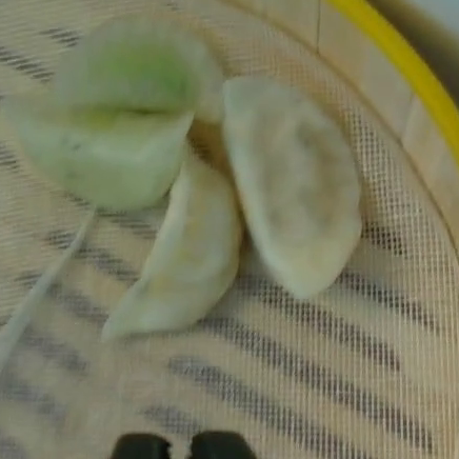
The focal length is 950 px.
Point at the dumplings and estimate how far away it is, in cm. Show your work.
Location: (188, 261)
Edges: (154, 332), (229, 179)
Apparent span = √((229 − 154)² + (332 − 179)²) = 170 px
True span ≈ 4.6 cm
Distance = focal length × true span ÷ apparent span = 950 × 4.6 ÷ 170 = 25.7 cm
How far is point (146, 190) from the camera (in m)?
0.26
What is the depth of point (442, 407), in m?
0.24
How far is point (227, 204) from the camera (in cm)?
25.2
